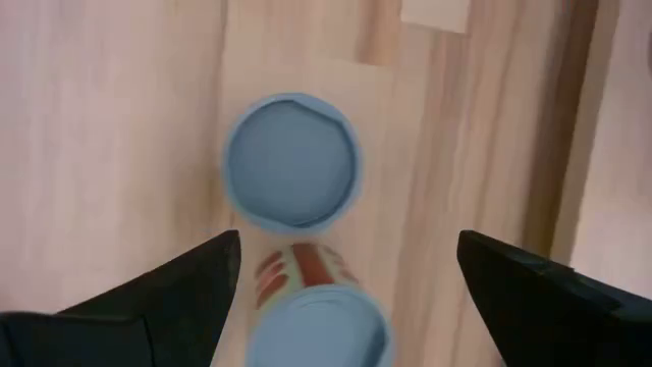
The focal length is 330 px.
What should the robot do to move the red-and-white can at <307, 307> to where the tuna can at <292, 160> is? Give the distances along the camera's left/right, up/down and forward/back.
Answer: Left by 8 mm, up by 62 mm, forward by 21 mm
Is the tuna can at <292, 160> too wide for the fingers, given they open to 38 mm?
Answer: Yes
